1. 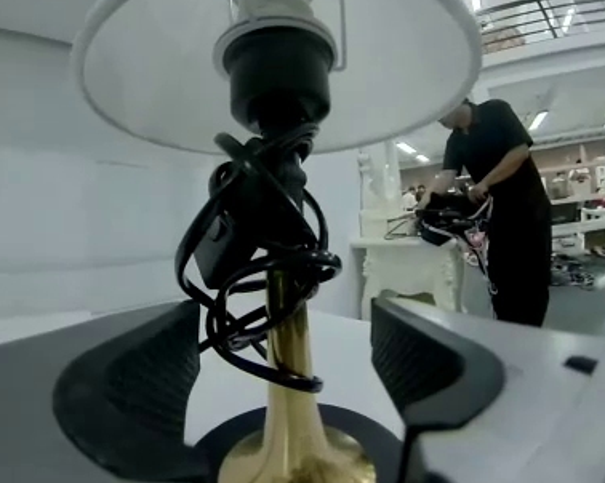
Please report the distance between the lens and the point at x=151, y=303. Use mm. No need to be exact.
428mm
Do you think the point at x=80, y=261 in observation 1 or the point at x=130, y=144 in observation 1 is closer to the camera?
the point at x=80, y=261 in observation 1
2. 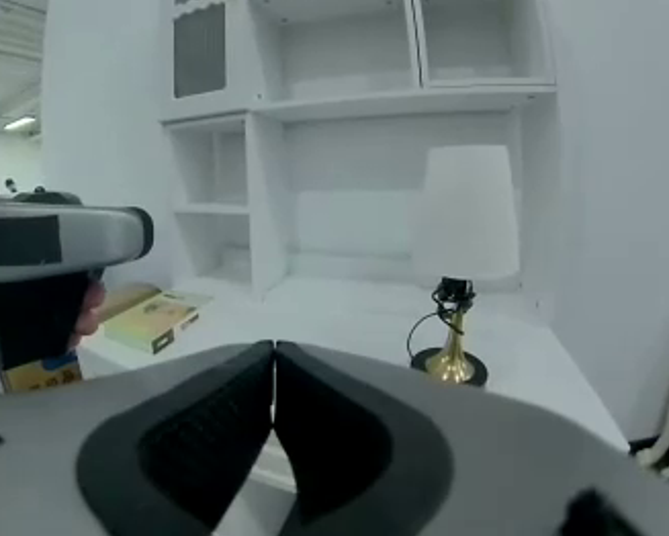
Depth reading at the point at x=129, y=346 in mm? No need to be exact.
581mm
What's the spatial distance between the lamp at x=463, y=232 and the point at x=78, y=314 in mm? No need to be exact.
420mm
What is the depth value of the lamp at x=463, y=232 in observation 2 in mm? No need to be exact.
412mm
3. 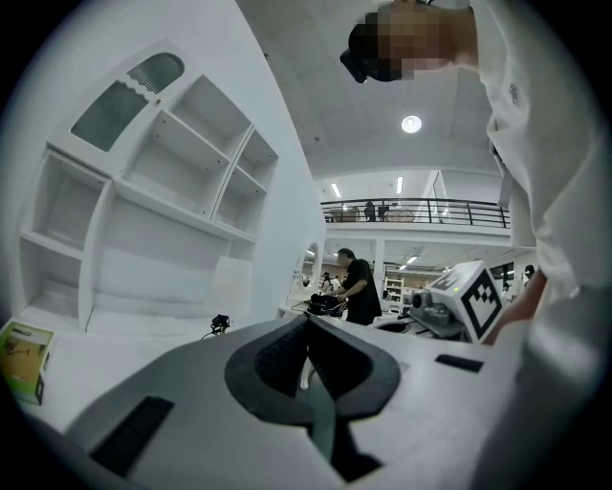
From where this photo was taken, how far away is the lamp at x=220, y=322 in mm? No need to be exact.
414mm
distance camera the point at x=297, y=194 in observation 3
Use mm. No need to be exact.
1712mm
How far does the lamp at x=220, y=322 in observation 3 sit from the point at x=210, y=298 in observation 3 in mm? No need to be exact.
107mm
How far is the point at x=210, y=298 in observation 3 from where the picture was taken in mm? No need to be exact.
382mm
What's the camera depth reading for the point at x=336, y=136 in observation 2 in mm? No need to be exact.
885mm
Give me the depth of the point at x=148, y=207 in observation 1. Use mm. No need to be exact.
432mm
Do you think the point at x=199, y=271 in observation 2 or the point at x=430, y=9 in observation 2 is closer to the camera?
the point at x=430, y=9 in observation 2
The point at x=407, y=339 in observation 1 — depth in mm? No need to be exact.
74mm
